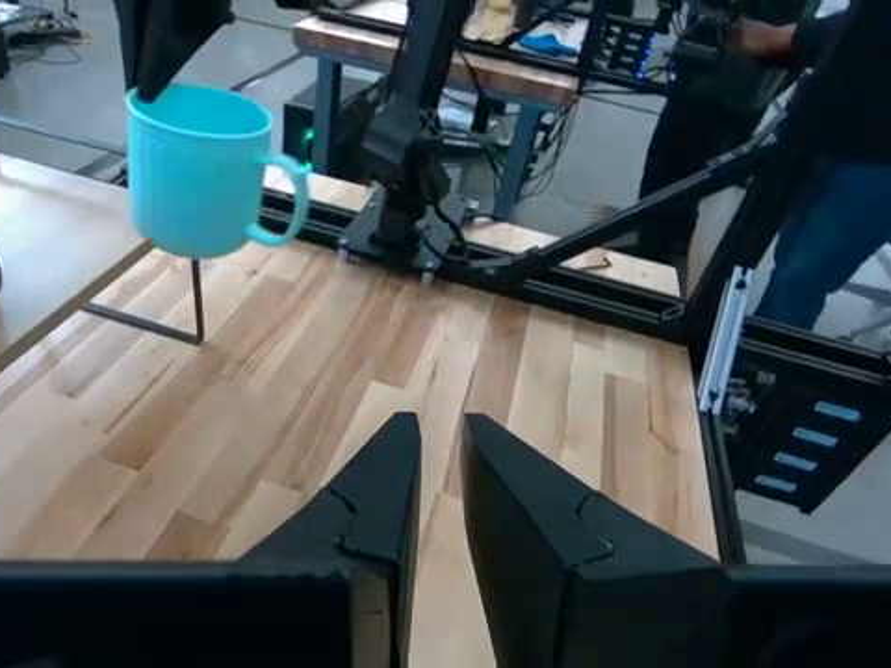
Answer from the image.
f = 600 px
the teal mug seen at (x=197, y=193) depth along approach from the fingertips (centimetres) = 26.9
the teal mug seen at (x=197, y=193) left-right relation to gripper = left
